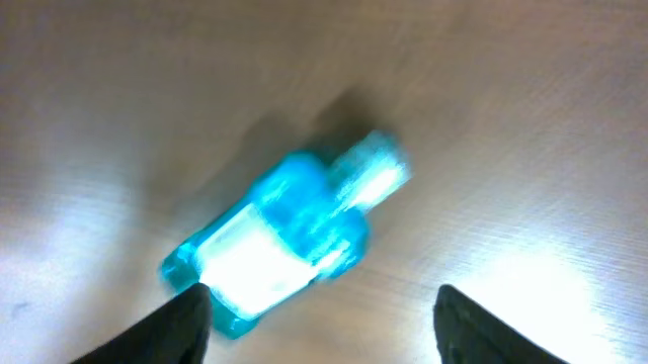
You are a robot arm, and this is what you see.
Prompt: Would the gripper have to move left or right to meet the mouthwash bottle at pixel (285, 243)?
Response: left

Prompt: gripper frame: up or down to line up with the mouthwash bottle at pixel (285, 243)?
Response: down

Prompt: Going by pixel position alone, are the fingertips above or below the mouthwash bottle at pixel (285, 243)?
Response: below

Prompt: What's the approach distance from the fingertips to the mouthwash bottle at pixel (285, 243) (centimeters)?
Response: about 7.0 cm

